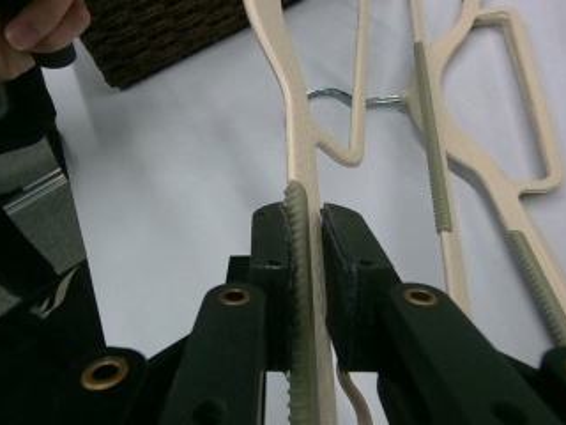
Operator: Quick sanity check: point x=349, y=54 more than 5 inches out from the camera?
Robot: yes
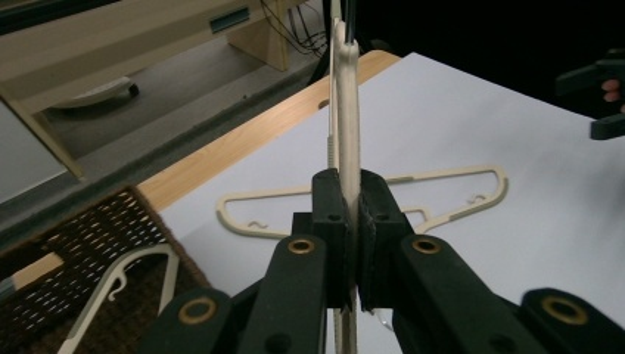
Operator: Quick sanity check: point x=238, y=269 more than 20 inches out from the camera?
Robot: no
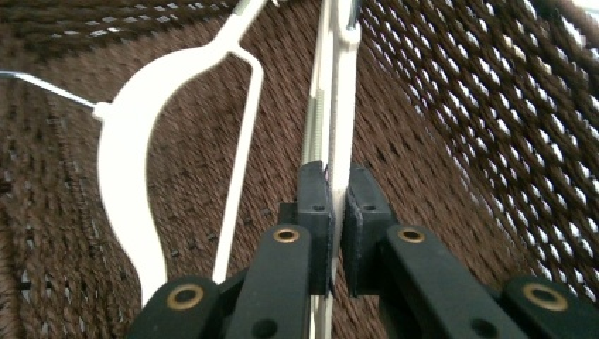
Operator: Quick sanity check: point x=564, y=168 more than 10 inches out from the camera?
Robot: no
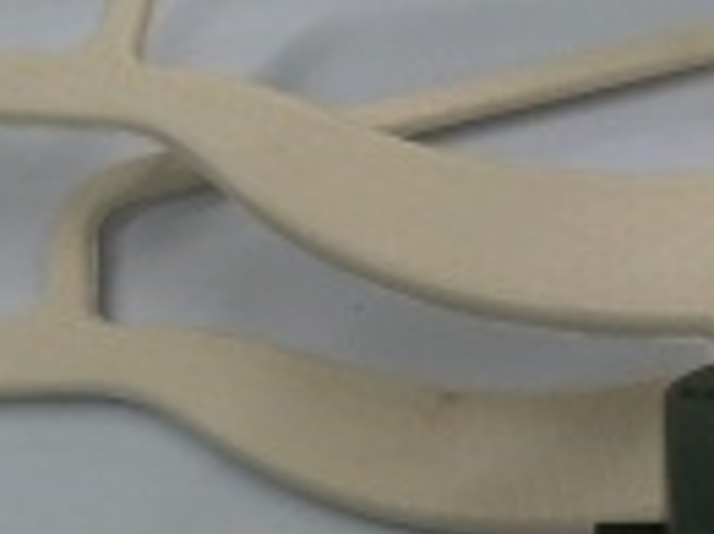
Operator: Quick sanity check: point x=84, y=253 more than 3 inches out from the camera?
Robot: yes
